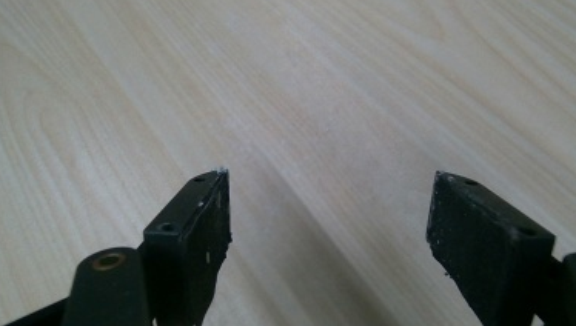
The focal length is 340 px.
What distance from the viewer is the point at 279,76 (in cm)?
15.8

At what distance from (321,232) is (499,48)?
0.389ft

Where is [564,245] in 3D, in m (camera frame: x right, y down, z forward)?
(0.106, 0.032, 0.124)

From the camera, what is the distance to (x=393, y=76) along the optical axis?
0.153 m

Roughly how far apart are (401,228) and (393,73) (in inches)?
2.79

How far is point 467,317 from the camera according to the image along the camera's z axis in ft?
0.391

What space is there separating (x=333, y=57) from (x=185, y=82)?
71 mm

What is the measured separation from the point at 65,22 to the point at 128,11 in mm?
34

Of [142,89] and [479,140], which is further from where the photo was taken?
[142,89]

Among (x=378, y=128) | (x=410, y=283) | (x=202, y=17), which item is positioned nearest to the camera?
(x=410, y=283)

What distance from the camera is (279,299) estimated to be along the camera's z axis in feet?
0.417

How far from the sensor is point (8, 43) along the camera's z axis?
0.178m

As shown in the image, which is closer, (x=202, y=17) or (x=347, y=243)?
(x=347, y=243)

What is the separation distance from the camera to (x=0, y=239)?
144 millimetres

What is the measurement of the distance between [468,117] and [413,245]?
0.061m

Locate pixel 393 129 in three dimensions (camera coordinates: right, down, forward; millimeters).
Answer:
(46, -14, 144)

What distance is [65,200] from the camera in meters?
0.147

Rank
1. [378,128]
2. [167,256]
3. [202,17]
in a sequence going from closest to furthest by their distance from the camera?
[167,256]
[378,128]
[202,17]

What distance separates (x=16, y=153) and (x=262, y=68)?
12.1 cm

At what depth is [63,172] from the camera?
0.498 feet

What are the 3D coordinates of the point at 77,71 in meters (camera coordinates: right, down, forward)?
(-0.104, -0.046, 0.169)

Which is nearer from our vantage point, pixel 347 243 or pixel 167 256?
pixel 167 256

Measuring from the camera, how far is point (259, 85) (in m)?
0.157
